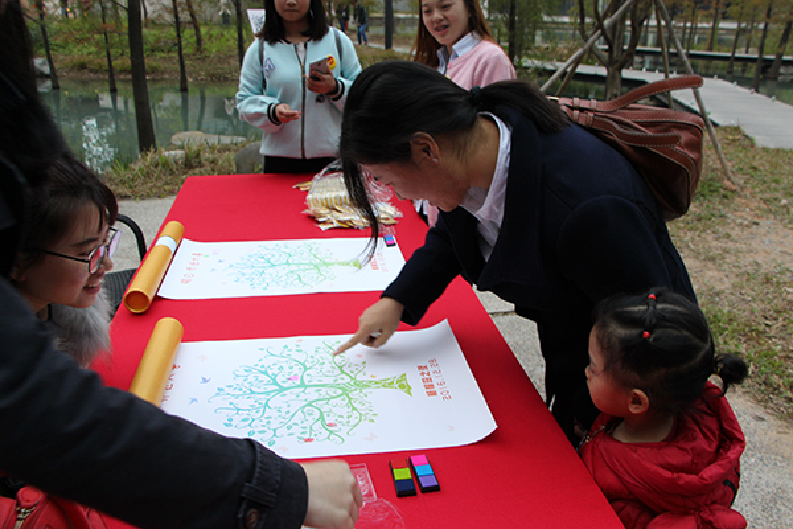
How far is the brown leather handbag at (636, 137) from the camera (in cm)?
111.5
